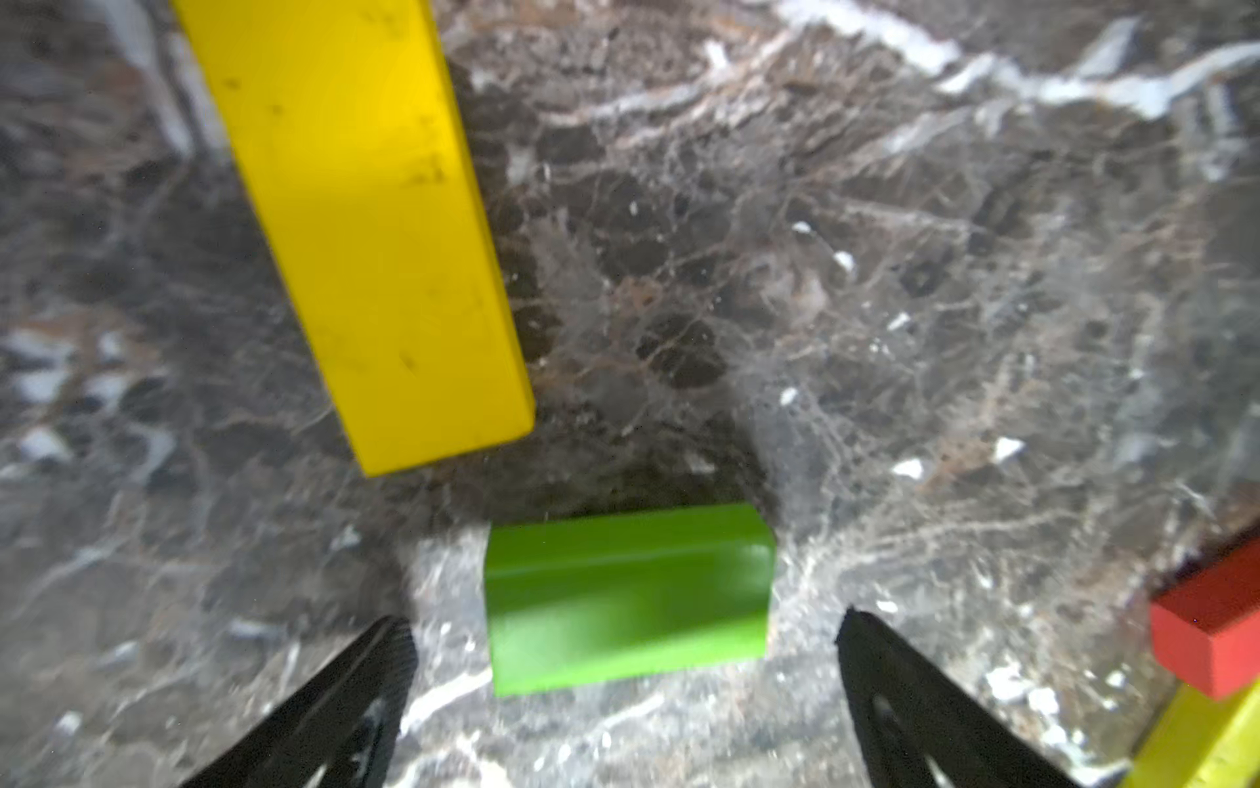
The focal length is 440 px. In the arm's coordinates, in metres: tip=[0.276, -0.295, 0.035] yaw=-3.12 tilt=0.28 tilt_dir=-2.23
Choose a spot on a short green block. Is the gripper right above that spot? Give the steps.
Short green block: pixel (628, 599)
Where the gripper would land: (620, 633)
Gap right in the image ≈ 0.000 m
Gap up in the image ≈ 0.015 m
Image right, in the arm's axes = (cos(yaw), sin(yaw)) = (cos(-3.12), sin(-3.12)) = (-1.000, -0.022)
Image up, in the arm's axes = (-sin(yaw), cos(yaw)) = (0.022, -1.000)
Move = gap right × image right + gap up × image up = 0.000 × (-1.000, -0.022) + 0.015 × (0.022, -1.000) = (0.000, -0.015) m
Goal = tip + move = (0.276, -0.295) + (0.000, -0.015) = (0.276, -0.310) m
Distance to move = √(0.000² + (-0.015)²) = 0.015 m
Lined up (within 0.02 m)? 0.015 < 0.02, so yes
